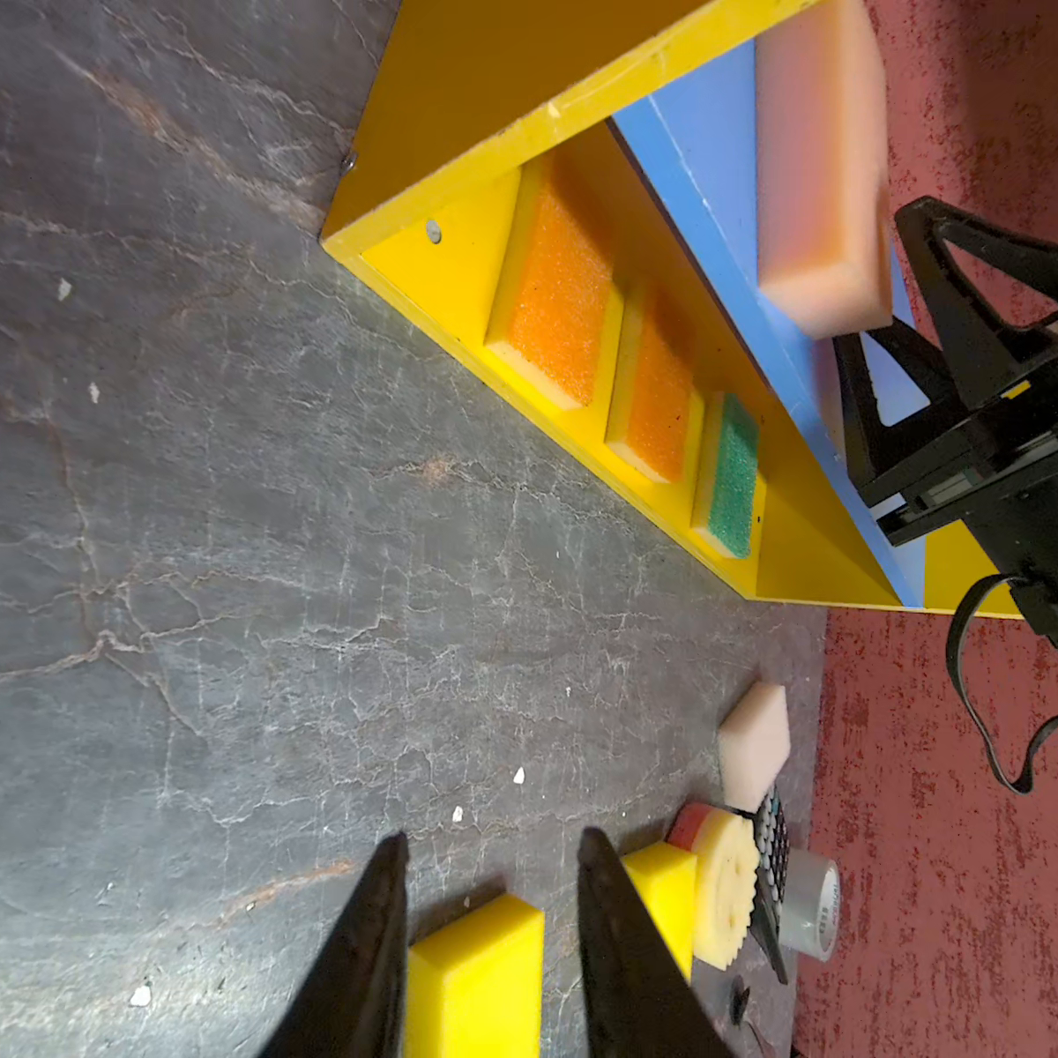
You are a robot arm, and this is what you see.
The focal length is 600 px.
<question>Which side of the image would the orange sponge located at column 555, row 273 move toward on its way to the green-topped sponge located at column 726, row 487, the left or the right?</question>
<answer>Right</answer>
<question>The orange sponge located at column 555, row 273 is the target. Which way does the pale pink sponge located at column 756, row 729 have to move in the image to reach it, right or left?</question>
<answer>Left</answer>
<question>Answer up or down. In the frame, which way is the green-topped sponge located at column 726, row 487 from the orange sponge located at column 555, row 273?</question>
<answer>Down</answer>
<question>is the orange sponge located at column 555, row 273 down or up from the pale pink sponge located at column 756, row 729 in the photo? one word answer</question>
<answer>Up</answer>
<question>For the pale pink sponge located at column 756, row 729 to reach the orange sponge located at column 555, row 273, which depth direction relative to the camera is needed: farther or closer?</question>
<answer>Closer</answer>
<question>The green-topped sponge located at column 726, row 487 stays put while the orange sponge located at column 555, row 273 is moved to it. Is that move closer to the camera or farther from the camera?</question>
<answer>Farther</answer>
